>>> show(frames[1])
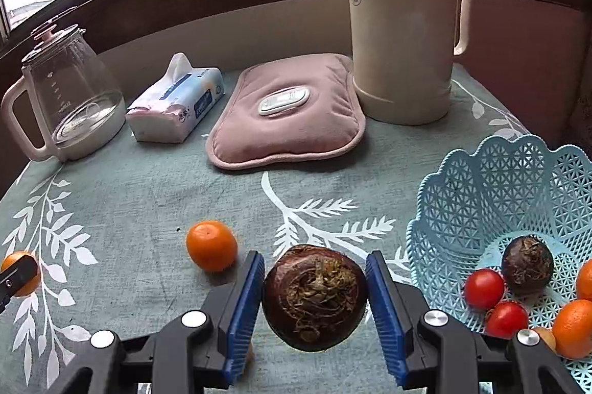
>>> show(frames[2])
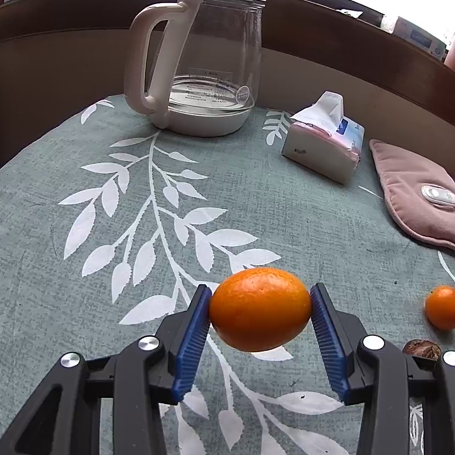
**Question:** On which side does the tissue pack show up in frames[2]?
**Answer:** Right.

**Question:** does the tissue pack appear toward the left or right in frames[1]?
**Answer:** Left.

